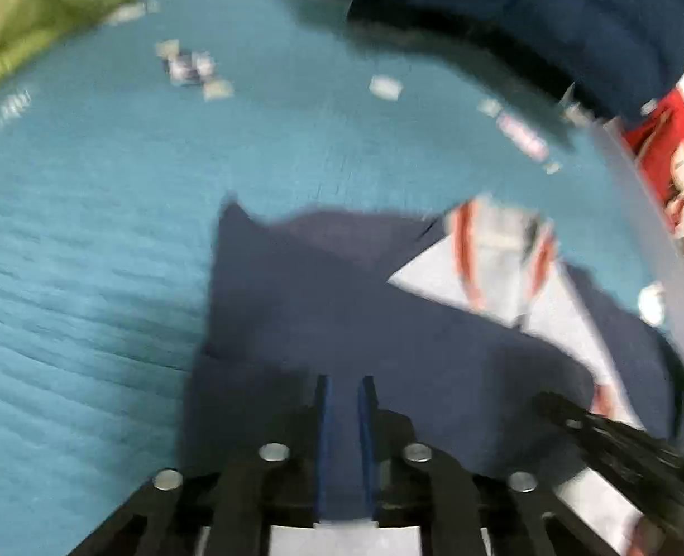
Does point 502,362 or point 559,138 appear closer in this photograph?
point 502,362

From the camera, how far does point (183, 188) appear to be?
25.0 cm

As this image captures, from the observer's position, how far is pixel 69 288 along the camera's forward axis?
0.603 ft

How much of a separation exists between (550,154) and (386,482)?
629 mm

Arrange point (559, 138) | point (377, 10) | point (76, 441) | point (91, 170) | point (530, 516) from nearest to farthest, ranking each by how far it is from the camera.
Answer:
1. point (530, 516)
2. point (76, 441)
3. point (91, 170)
4. point (377, 10)
5. point (559, 138)

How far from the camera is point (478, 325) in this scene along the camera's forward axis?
245mm

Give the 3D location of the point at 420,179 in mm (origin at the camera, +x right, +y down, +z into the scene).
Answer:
(81, -102, 339)

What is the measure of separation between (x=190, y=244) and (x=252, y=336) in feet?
0.273

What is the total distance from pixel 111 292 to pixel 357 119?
0.306 m

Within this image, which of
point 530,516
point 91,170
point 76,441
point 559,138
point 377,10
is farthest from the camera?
point 559,138

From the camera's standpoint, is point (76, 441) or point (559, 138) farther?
point (559, 138)

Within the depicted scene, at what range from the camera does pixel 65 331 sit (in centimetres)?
17.0

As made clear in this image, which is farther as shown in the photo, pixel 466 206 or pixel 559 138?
pixel 559 138

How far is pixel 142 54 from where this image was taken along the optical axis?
0.334 metres

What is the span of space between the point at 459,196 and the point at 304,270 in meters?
0.203

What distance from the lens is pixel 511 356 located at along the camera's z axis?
24.0 cm

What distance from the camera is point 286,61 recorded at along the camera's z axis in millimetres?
394

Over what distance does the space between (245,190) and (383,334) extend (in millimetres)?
158

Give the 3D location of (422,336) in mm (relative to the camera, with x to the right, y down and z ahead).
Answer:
(56, 41, 233)

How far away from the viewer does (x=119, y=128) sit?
263 millimetres

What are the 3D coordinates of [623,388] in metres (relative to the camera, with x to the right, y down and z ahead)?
(0.325, 0.121, 0.279)

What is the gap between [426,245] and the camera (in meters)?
0.283

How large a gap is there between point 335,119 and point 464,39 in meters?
0.386
